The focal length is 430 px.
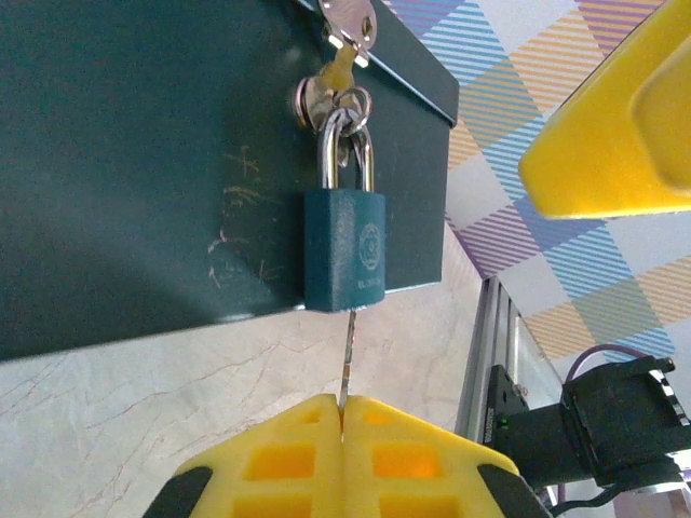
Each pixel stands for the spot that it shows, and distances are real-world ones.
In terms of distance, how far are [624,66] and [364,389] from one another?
228 millimetres

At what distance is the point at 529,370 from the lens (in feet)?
1.876

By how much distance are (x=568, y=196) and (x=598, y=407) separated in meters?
0.299

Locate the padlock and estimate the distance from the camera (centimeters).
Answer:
(344,250), 8.2 centimeters

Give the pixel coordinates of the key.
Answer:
(347,362)

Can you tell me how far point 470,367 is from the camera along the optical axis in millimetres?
427

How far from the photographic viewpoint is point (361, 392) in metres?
0.272

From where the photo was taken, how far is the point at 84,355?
0.155 metres

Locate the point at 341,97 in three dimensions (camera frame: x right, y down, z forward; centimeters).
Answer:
(0.0, -3.4, 8.8)

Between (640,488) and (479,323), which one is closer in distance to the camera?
(640,488)

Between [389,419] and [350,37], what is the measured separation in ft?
0.266

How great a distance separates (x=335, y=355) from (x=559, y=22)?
0.513 m

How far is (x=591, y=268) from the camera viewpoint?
61.0cm

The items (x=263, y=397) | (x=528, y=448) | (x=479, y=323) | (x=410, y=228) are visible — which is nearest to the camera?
(x=410, y=228)

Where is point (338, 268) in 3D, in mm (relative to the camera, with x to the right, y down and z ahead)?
(0, 1, 81)

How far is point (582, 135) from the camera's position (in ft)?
0.310

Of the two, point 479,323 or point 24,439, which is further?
point 479,323

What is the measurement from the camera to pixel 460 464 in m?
0.063

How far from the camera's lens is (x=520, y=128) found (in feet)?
1.887
